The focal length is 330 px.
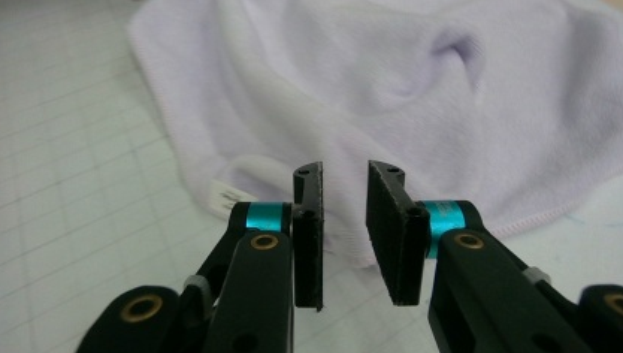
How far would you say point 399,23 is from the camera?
8.90 inches

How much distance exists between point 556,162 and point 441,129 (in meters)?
0.075

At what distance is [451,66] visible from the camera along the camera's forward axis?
22.2cm

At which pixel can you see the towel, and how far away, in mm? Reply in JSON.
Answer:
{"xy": [414, 96], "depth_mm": 219}

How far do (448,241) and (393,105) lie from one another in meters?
0.160

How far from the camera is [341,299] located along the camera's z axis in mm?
163

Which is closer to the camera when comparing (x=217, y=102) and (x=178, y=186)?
(x=178, y=186)

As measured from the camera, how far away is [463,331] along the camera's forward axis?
0.202 feet

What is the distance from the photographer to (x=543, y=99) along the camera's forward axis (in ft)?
0.754

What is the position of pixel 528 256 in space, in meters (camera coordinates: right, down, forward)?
(0.116, 0.043, 0.172)

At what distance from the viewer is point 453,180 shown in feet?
0.645

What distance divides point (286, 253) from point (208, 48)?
8.71 inches

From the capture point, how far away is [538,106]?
22.6 cm

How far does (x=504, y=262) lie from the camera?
6.3cm

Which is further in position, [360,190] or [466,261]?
[360,190]

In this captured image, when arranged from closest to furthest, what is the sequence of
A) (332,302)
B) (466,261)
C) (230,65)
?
(466,261), (332,302), (230,65)

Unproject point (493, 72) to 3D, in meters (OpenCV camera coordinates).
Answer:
(0.138, -0.078, 0.244)

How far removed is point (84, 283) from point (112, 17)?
0.245 m
